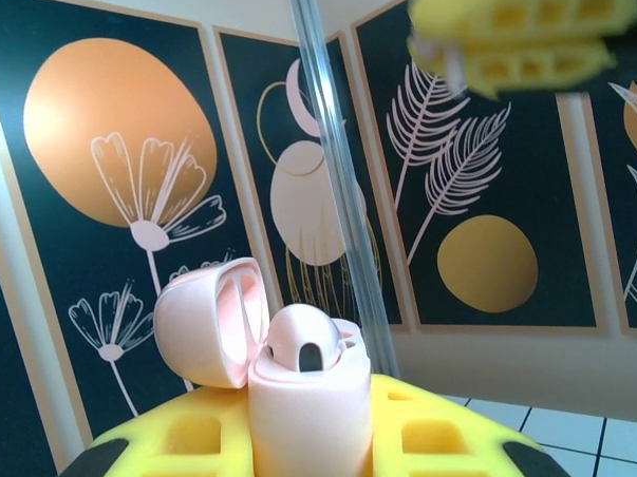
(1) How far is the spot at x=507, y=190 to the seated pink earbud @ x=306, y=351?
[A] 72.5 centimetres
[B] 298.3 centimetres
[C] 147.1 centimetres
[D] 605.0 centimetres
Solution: A
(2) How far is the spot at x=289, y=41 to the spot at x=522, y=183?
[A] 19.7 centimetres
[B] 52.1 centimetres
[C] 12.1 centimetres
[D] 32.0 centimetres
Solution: B
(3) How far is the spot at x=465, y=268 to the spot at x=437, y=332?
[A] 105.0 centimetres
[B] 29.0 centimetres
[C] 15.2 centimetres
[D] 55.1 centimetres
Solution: C
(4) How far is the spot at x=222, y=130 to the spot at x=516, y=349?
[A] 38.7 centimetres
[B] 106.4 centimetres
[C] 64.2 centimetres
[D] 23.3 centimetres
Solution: C
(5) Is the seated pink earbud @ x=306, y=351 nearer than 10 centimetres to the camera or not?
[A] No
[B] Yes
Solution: B
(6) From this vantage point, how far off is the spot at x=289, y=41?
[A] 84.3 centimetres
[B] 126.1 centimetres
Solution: A
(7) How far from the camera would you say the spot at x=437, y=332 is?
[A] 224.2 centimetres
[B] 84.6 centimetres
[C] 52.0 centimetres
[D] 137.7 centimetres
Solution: B
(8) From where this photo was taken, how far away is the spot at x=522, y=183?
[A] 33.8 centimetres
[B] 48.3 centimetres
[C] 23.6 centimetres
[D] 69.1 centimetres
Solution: D
